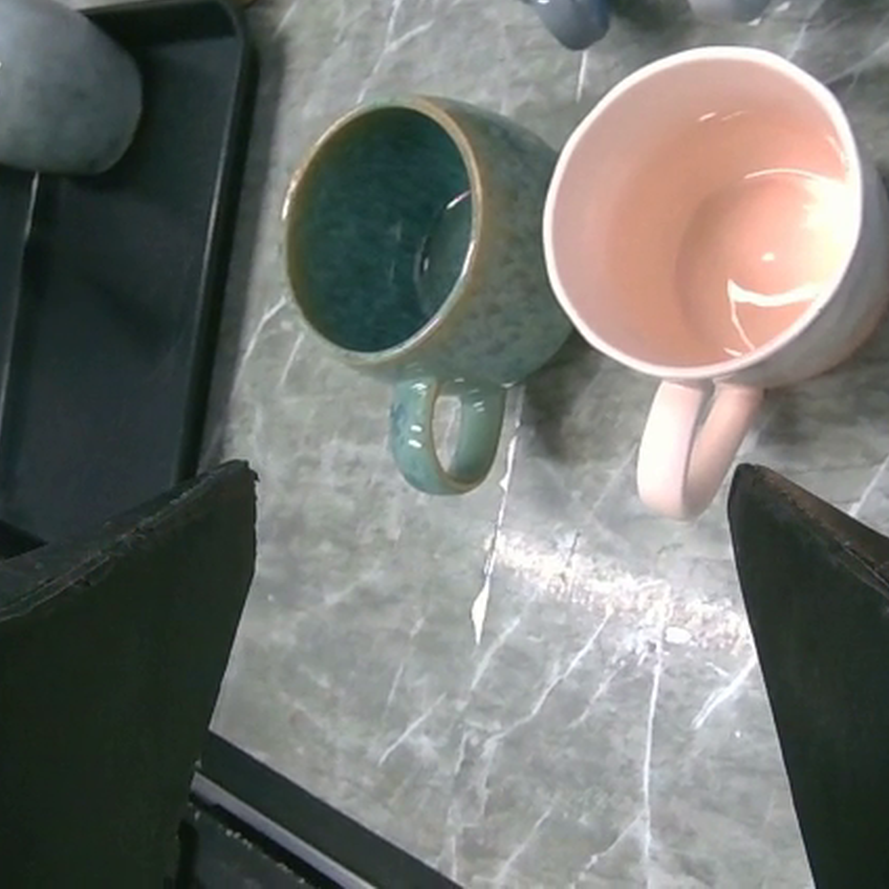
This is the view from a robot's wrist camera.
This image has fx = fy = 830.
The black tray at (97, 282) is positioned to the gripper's left.
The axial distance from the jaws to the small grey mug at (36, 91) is 327 millimeters.
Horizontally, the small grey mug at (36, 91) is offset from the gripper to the left.
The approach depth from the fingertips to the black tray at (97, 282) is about 289 millimeters.
